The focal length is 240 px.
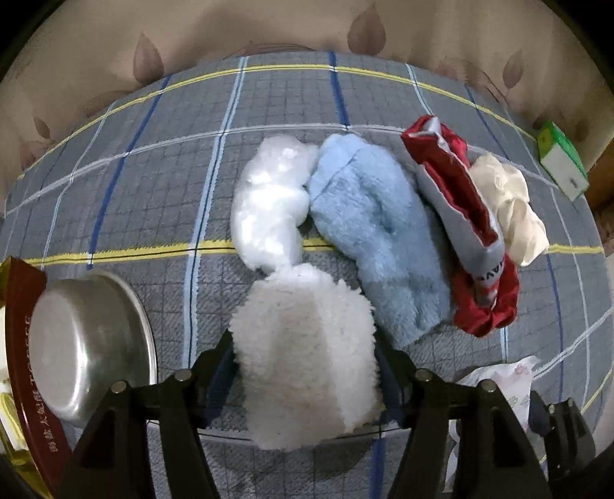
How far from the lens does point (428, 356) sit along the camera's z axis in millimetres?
115

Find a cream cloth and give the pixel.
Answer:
(510, 207)

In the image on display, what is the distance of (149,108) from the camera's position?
189 mm

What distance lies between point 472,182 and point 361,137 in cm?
12.4

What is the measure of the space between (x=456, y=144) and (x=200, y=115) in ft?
0.71

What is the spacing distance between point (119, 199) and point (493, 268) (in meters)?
0.25

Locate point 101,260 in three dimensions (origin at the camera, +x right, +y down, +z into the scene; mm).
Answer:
(-155, -3, 131)

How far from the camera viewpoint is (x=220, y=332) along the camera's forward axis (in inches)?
4.64

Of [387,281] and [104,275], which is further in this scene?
[104,275]

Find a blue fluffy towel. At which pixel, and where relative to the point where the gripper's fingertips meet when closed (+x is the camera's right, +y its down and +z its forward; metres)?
(380,238), offset (0.038, -0.047, -0.021)

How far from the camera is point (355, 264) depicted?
0.13m

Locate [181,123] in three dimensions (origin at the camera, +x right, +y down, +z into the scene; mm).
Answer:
(-118, -136, 176)

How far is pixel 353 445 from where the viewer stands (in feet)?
0.32

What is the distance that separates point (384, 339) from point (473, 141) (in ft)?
0.80

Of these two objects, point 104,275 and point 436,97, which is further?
point 436,97

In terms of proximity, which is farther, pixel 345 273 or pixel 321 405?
pixel 345 273

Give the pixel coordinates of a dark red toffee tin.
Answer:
(19, 346)

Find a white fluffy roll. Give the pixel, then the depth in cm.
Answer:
(303, 365), 7.9 cm

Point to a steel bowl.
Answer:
[88,346]

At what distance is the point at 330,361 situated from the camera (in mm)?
79

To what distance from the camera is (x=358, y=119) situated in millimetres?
177

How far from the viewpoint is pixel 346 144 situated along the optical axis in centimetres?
11.0
